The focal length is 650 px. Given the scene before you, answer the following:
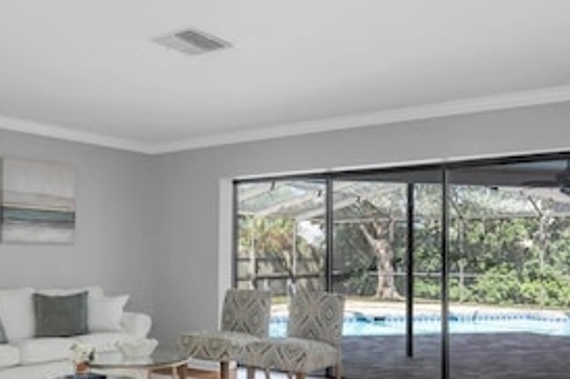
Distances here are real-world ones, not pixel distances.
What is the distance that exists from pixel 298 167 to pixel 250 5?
3.18 metres

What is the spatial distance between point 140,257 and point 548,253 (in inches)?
174

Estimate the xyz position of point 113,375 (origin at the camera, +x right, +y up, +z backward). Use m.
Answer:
(-1.32, -1.45, -4.94)

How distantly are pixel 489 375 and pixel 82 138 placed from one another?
477 cm

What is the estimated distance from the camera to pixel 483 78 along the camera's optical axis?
4819 millimetres

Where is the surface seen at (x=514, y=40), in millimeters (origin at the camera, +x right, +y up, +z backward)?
(1395, 883, -4003)

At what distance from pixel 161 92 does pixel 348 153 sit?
185 cm

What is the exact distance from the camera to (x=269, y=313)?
599 cm

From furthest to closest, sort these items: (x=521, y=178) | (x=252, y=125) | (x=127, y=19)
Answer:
(x=252, y=125) → (x=521, y=178) → (x=127, y=19)

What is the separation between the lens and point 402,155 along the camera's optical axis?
589 centimetres

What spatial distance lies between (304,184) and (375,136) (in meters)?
1.08

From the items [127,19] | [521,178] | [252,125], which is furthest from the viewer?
[252,125]

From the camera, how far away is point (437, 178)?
5897 mm

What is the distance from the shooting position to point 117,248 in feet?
23.8

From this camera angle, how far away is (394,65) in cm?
456

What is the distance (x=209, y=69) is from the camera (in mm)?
4725

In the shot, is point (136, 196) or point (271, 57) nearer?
point (271, 57)

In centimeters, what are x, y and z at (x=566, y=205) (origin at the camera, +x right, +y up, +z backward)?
(240, -14, -546)

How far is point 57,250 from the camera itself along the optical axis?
668 cm

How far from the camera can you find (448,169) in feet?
19.2

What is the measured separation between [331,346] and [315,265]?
1322 millimetres

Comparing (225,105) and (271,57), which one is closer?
(271,57)

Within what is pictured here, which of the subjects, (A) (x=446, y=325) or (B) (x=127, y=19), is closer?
(B) (x=127, y=19)
